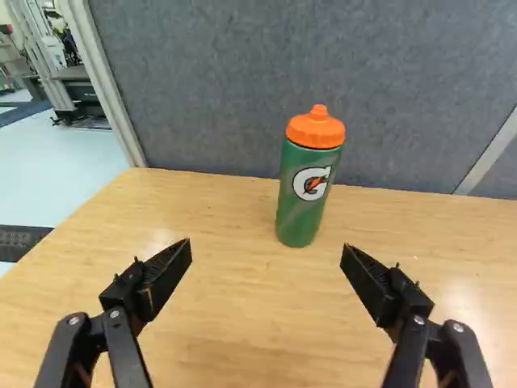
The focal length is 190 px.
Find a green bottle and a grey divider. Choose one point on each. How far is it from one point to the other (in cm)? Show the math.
Green bottle: pixel (315, 135), depth ~ 20.7 cm
Grey divider: pixel (212, 74), depth ~ 38.0 cm
Offset in the image plane ~ 24.0 cm
Depth offset = 38.0 - 20.7 = 17.3 cm
Total distance = sqrt(offset in the image plane**2 + depth offset**2) = sqrt(24.0**2 + 17.3**2) = 29.6 cm
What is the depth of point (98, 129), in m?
2.539
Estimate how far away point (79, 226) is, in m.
0.353
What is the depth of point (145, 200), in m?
0.414
